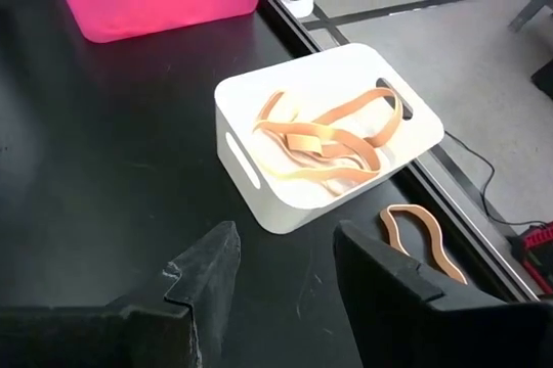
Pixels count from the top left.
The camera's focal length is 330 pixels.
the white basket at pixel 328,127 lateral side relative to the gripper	Right
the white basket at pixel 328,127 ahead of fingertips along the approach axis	0.26 meters
